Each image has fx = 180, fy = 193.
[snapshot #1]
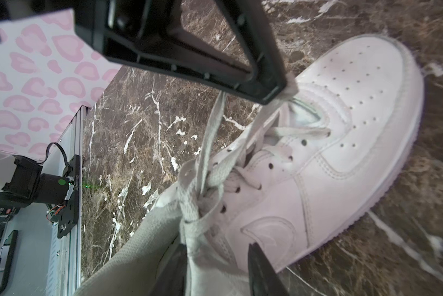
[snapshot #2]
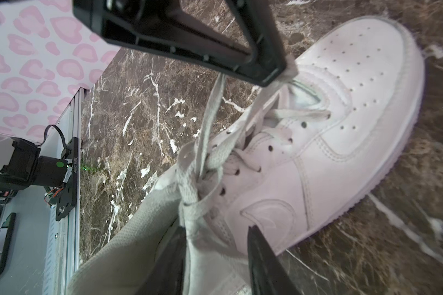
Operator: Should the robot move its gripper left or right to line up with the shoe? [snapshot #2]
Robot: Right.
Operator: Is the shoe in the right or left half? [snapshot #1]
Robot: Right.
